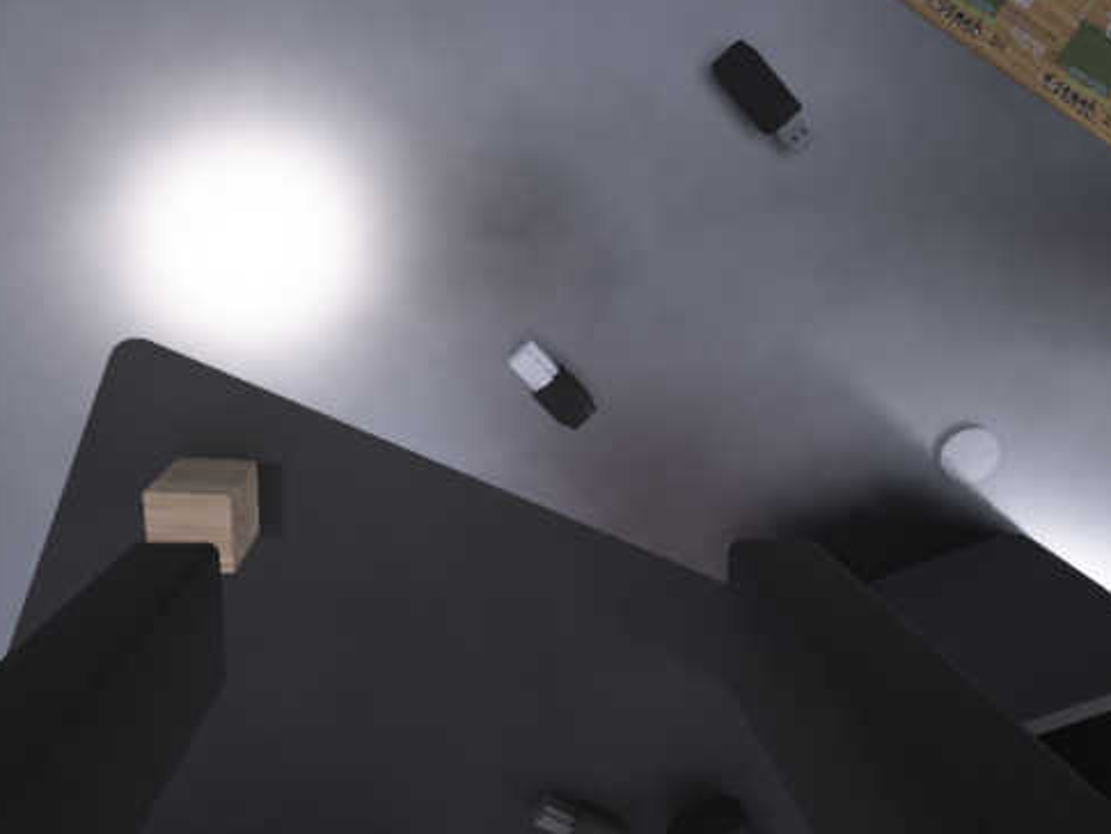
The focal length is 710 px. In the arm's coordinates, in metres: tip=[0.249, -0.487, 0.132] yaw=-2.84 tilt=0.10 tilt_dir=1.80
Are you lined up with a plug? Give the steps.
Plug: at (553, 386)
Spot straight below the gripper: (478, 341)
Error right in the picture ~ 0.027 m
Error up in the picture ~ -0.014 m
Picture right, in the arm's axes = (cos(yaw), sin(yaw)) = (cos(-2.84), sin(-2.84)) = (-0.955, -0.297)
Picture up, in the arm's axes = (-sin(yaw), cos(yaw)) = (0.297, -0.955)
Move = error right * picture right + error up * picture up = 0.027 * (-0.955, -0.297) + (-0.014) * (0.297, -0.955) = (-0.030, 0.005) m
Goal = tip + move = (0.249, -0.487) + (-0.030, 0.005) = (0.219, -0.482) m
Distance to move = sqrt((-0.030)**2 + 0.005**2) = 0.030 m
Lined up (within 0.02 m)? 0.030 >= 0.02, so no
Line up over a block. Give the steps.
Block: at (205, 505)
Spot straight below the gripper: (478, 341)
Error right in the picture ~ -0.098 m
Error up in the picture ~ -0.052 m
Picture right, in the arm's axes = (cos(yaw), sin(yaw)) = (cos(-2.84), sin(-2.84)) = (-0.955, -0.297)
Picture up, in the arm's axes = (-sin(yaw), cos(yaw)) = (0.297, -0.955)
Move = error right * picture right + error up * picture up = -0.098 * (-0.955, -0.297) + (-0.052) * (0.297, -0.955) = (0.078, 0.079) m
Goal = tip + move = (0.249, -0.487) + (0.078, 0.079) = (0.327, -0.408) m
Distance to move = sqrt(0.078**2 + 0.079**2) = 0.111 m
Lined up before the move (within 0.02 m)? 0.111 >= 0.02, so no
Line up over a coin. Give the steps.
Coin: at (967, 454)
Spot straight below the gripper: (478, 341)
Error right in the picture ~ 0.193 m
Error up in the picture ~ -0.045 m
Picture right, in the arm's axes = (cos(yaw), sin(yaw)) = (cos(-2.84), sin(-2.84)) = (-0.955, -0.297)
Picture up, in the arm's axes = (-sin(yaw), cos(yaw)) = (0.297, -0.955)
Move = error right * picture right + error up * picture up = 0.193 * (-0.955, -0.297) + (-0.045) * (0.297, -0.955) = (-0.198, -0.014) m
Goal = tip + move = (0.249, -0.487) + (-0.198, -0.014) = (0.051, -0.501) m
Distance to move = sqrt((-0.198)**2 + (-0.014)**2) = 0.198 m
Lined up before the move (within 0.02 m)? 0.198 >= 0.02, so no
